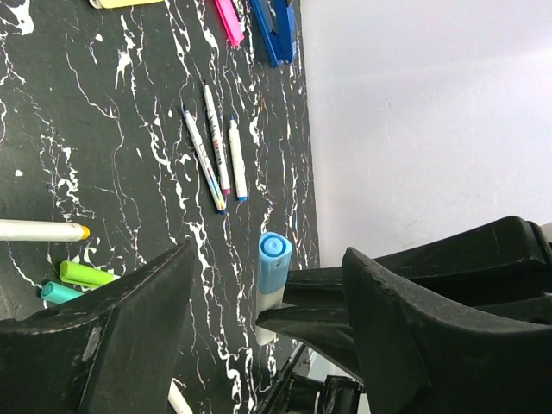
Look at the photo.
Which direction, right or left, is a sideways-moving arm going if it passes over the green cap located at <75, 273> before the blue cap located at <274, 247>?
right
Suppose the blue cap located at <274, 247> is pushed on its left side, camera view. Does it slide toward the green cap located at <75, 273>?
no
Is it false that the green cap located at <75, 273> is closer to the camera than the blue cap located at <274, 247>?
yes
